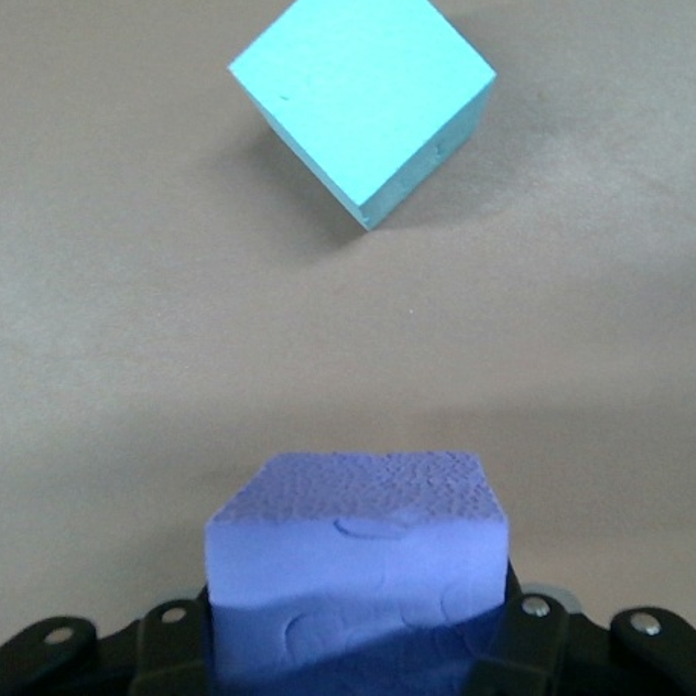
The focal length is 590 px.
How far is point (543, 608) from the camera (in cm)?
11.2
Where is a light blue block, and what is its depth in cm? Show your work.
Pixel: (363, 76)
Opposite edges: (295, 150), (441, 15)
Apparent span = √((441 - 295)² + (150 - 15)²) = 199 px
Physical span ≈ 6.1 cm
Distance = focal length · physical span / apparent span = 590 · 6.1 / 199 = 18.1 cm
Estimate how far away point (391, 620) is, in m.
0.109
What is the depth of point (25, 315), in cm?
24.3
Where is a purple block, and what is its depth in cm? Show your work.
Pixel: (350, 558)
Opposite edges: (207, 572), (505, 572)
Apparent span = 505 - 207 = 298 px
Physical span ≈ 5.6 cm
Distance = focal length · physical span / apparent span = 590 · 5.6 / 298 = 11.1 cm
